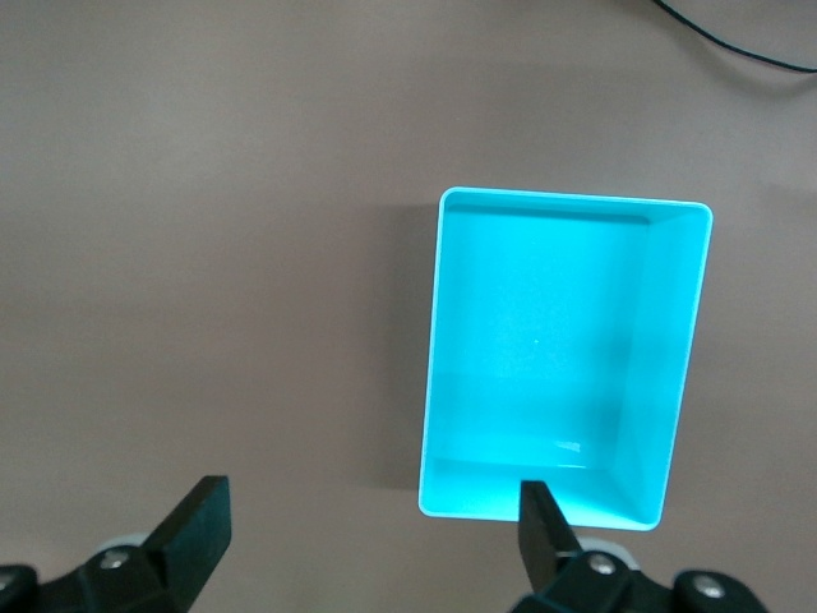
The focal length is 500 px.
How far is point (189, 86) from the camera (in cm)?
51.8
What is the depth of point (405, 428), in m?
0.580
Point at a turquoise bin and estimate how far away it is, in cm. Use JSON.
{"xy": [566, 294], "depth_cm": 54.8}
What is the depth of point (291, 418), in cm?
58.2
